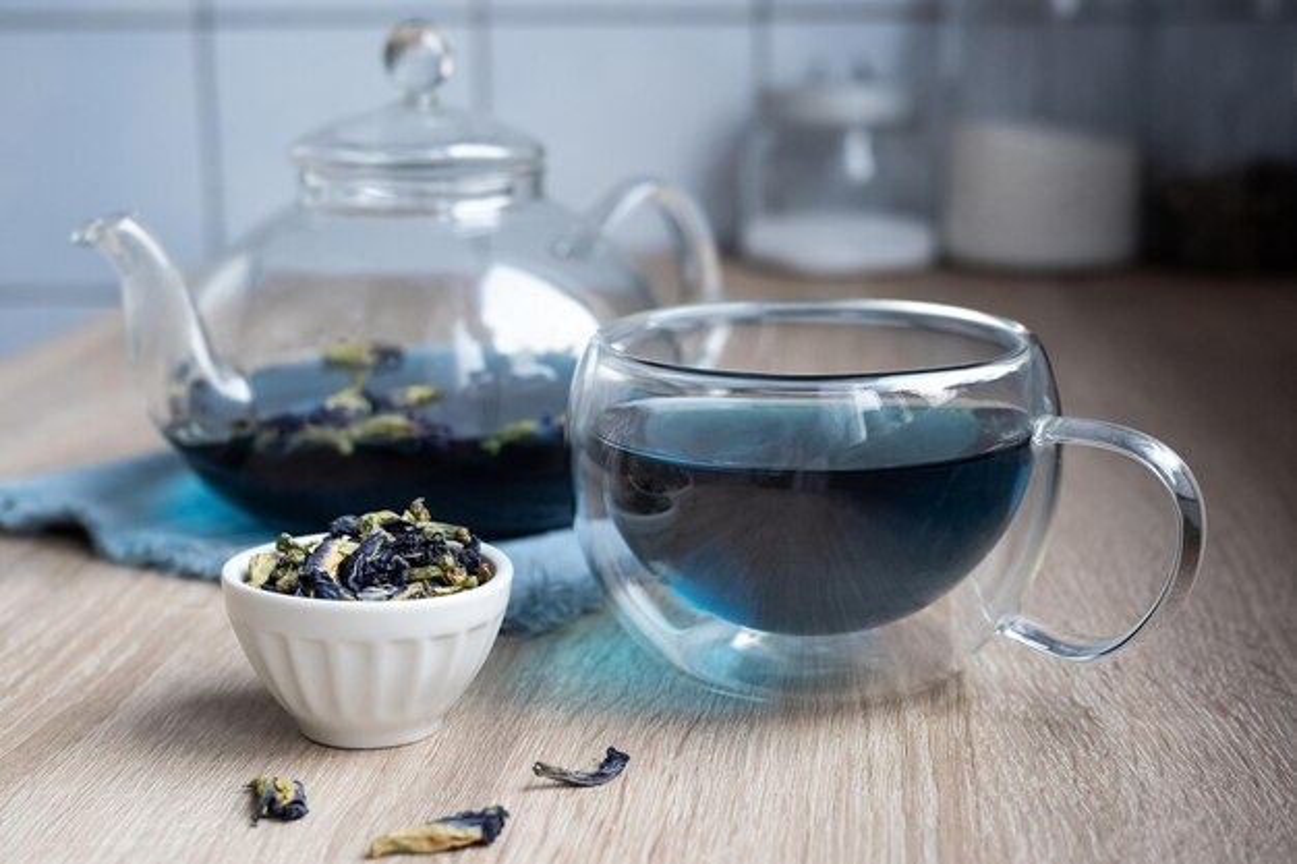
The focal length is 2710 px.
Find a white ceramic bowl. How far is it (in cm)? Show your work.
Position in the image: (365, 653)
Edge pixels: (243, 651), (485, 655)
Size in the image = √((485 - 243)² + (655 - 651)²) = 242 px
Real size ≈ 5.4 cm
Distance from the camera = focal length × real size / size in the image = 2710 × 5.4 / 242 = 60.5 cm
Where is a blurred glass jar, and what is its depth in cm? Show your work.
Position in the image: (836, 179)
Edge pixels: (833, 81), (838, 274)
Size in the image = √((838 - 833)² + (274 - 81)²) = 193 px
Real size ≈ 8.9 cm
Distance from the camera = focal length × real size / size in the image = 2710 × 8.9 / 193 = 125.0 cm
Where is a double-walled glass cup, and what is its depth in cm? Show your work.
Position in the image: (831, 494)
Edge pixels: (577, 469), (1198, 519)
Size in the image = √((1198 - 577)² + (519 - 469)²) = 623 px
Real size ≈ 14.5 cm
Distance from the camera = focal length × real size / size in the image = 2710 × 14.5 / 623 = 63.1 cm
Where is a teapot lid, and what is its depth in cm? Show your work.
Position in the image: (417, 125)
Edge pixels: (293, 146), (541, 148)
Size in the image = √((541 - 293)² + (148 - 146)²) = 248 px
Real size ≈ 7.0 cm
Distance from the camera = focal length × real size / size in the image = 2710 × 7.0 / 248 = 76.5 cm
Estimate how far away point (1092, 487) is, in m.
0.82
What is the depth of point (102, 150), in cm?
133.5
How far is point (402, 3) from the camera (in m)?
1.29
